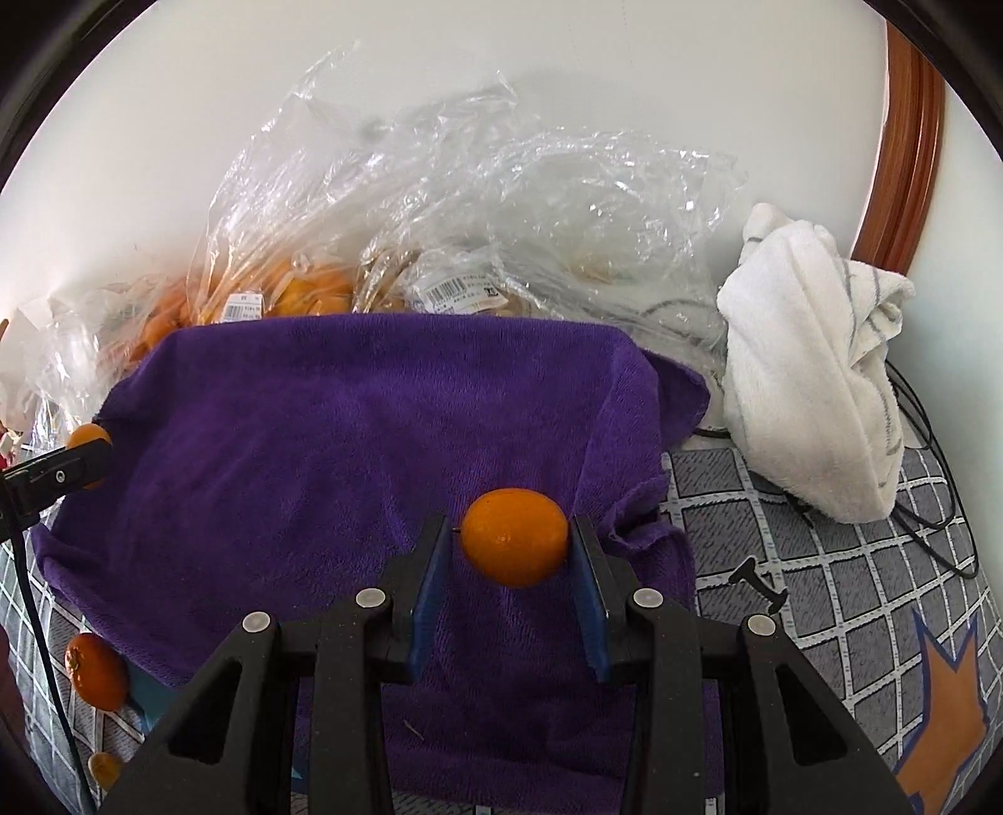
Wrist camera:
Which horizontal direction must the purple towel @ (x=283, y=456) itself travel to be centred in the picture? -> right
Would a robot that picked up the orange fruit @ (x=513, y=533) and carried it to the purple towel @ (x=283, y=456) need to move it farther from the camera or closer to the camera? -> farther
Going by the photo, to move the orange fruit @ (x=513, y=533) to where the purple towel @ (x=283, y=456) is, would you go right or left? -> left
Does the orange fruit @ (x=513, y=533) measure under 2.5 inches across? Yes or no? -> yes
